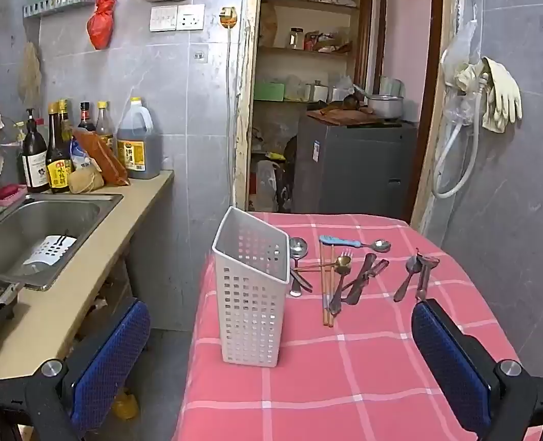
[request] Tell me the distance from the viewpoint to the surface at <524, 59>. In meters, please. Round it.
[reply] ~0.63 m
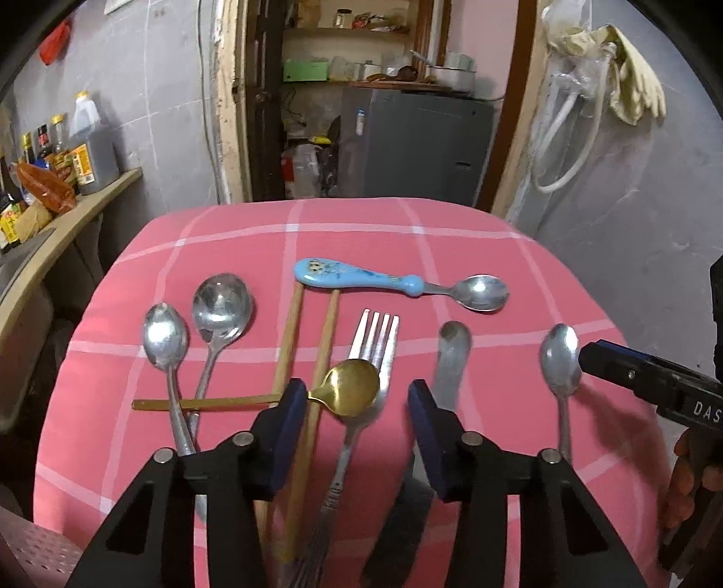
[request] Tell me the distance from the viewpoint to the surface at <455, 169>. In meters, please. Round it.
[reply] ~0.92 m
